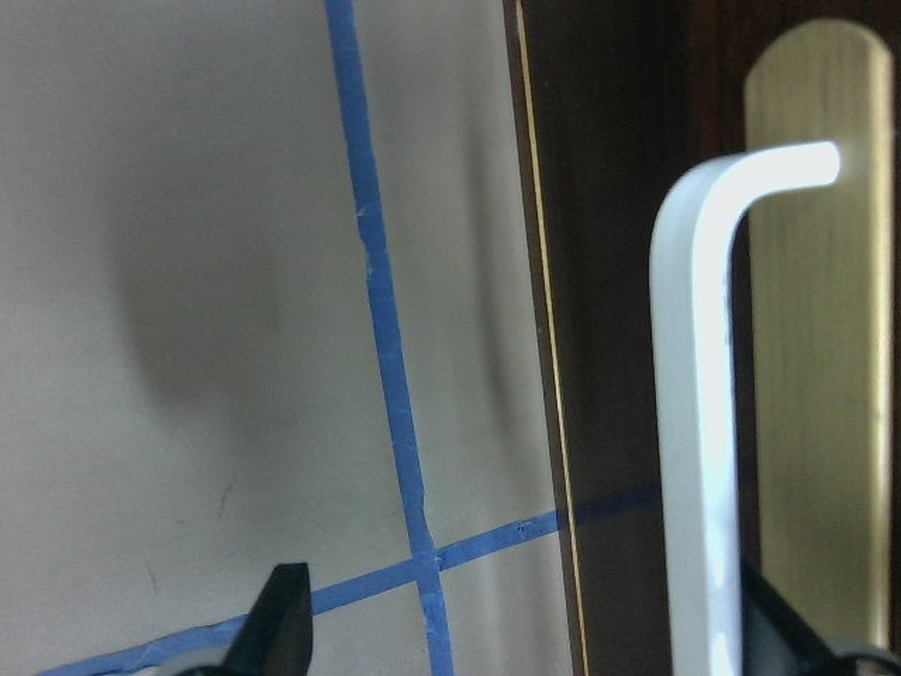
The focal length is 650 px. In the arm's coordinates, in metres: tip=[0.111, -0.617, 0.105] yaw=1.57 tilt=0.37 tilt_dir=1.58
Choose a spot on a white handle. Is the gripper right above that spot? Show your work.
White handle: pixel (696, 423)
Going straight down, the gripper lands at: (390, 458)
Error right in the picture: about 0.023 m
Error up in the picture: about 0.045 m
Picture right, in the arm's axes = (cos(yaw), sin(yaw)) = (cos(1.57), sin(1.57)) = (0.001, 1.000)
Picture up, in the arm's axes = (-sin(yaw), cos(yaw)) = (-1.000, 0.001)
Move = error right * picture right + error up * picture up = 0.023 * (0.001, 1.000) + 0.045 * (-1.000, 0.001) = (-0.045, 0.023) m
Goal = tip + move = (0.111, -0.617) + (-0.045, 0.023) = (0.066, -0.594) m
Length of the move = sqrt((-0.045)^2 + 0.023^2) = 0.051 m
Lined up (within 0.02 m)? 0.051 >= 0.02, so no
